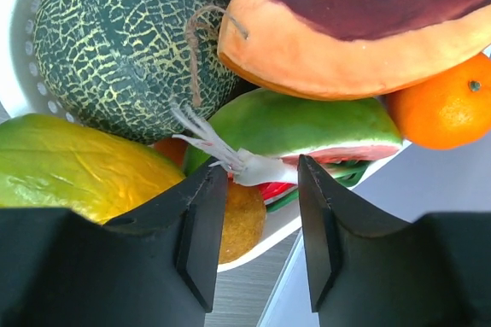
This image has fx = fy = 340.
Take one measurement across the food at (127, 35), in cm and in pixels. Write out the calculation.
Real size: about 7.9 cm
Opposite edges: (42, 3), (189, 58)
Size in pixels = sqrt((189 - 42)^2 + (58 - 3)^2) = 157 px
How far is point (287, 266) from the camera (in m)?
0.386
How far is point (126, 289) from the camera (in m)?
0.052
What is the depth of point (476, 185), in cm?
28.1
